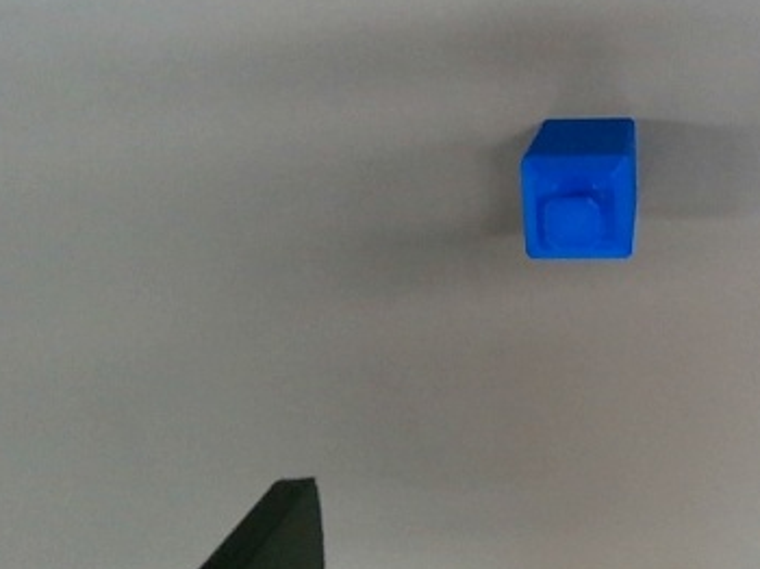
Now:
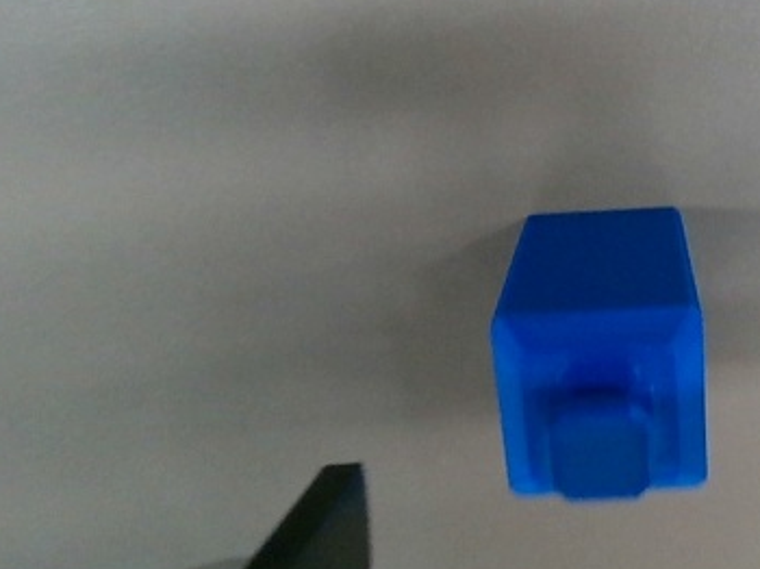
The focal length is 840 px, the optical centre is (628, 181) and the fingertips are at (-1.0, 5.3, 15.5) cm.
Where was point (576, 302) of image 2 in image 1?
[567, 153]
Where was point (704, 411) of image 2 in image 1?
[634, 219]
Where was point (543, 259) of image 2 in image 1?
[551, 135]
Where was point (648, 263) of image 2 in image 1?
[609, 140]
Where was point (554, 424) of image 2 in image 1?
[551, 210]
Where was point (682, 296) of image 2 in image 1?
[624, 150]
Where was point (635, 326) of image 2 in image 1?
[596, 164]
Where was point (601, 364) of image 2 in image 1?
[577, 183]
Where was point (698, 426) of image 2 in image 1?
[627, 222]
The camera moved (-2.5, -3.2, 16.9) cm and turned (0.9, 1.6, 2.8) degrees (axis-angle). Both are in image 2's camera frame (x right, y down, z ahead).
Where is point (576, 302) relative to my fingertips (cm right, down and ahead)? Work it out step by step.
Same point in image 1: (567, 153)
Lens distortion: small
Without the rotation = (567, 153) rotated by (-0.9, -1.6, -2.8) degrees = (542, 170)
Disparity in y = 170 - 302 = -132 px
Pixels from centre = 170 - 181 = -11 px
Depth = (focal length · move down - pixels from centre · move ahead) / disparity = (840 · (-3.2) - (-11) · 16.9) / (-132) = (-2688 - (-185.9)) / (-132) = -2502.1 / (-132) = 19.0 cm
Right of the camera = (x - centre x) · depth / focal length = (576 - 628) · 19.0 / 840 = -1.2 cm
Down from the camera = (y - centre y) · depth / focal length = (302 - 181) · 19.0 / 840 = 2.7 cm
From the fingertips = (right, down, depth) - fingertips = (-1.2, 2.7, 19.0) - (-1.0, 5.3, 15.5) = (-0.2, -2.6, 3.5) cm
Would the fingertips close on that exact spot? no
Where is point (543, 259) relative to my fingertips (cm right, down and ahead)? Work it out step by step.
Same point in image 1: (551, 135)
Lens distortion: small
Without the rotation = (551, 135) rotated by (-0.9, -1.6, -2.8) degrees = (526, 152)
Disparity in y = 152 - 259 = -107 px
Pixels from centre = 152 - 181 = -29 px
Depth = (focal length · move down - pixels from centre · move ahead) / disparity = (840 · (-3.2) - (-29) · 16.9) / (-107) = (-2688 - (-490.1)) / (-107) = -2197.9 / (-107) = 20.5 cm
Right of the camera = (x - centre x) · depth / focal length = (543 - 628) · 20.5 / 840 = -2.1 cm
Down from the camera = (y - centre y) · depth / focal length = (259 - 181) · 20.5 / 840 = 1.9 cm
From the fingertips = (right, down, depth) - fingertips = (-2.1, 1.9, 20.5) - (-1.0, 5.3, 15.5) = (-1.1, -3.4, 5.0) cm
Would the fingertips close on that exact spot? no
